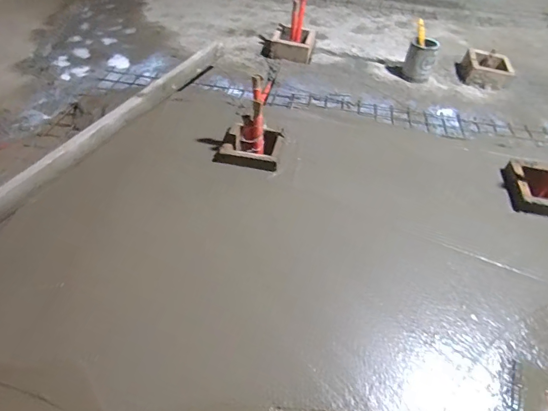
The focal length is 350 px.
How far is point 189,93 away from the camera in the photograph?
1174mm

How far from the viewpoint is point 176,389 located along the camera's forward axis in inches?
23.27

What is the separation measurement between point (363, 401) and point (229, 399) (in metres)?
0.215

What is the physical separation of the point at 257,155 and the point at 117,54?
88.8 cm

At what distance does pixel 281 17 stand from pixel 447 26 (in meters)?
0.845

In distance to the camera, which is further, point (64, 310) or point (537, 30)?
point (537, 30)

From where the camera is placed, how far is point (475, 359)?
2.061ft

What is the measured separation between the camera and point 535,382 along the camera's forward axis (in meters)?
0.598

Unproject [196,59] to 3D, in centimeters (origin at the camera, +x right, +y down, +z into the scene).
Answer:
(-26.0, -49.0, 118.5)

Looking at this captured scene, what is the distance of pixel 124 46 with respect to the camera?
145.7 cm

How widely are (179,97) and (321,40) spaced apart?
78.3 centimetres

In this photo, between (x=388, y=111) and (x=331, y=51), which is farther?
(x=331, y=51)

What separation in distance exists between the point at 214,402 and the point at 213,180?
484mm

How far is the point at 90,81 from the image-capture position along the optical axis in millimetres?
1256

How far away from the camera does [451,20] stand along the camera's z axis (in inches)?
72.37

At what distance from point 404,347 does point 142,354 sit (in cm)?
46.1

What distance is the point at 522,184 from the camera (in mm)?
884

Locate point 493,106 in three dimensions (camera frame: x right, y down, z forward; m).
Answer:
(0.796, -0.359, 1.284)

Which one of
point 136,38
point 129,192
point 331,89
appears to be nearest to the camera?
point 129,192

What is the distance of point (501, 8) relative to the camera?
189.8 centimetres

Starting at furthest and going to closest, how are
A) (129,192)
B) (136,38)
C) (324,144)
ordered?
(136,38)
(324,144)
(129,192)

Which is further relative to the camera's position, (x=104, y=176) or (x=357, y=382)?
(x=104, y=176)

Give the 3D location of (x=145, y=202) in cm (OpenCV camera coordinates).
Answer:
(-28.4, -0.7, 78.5)
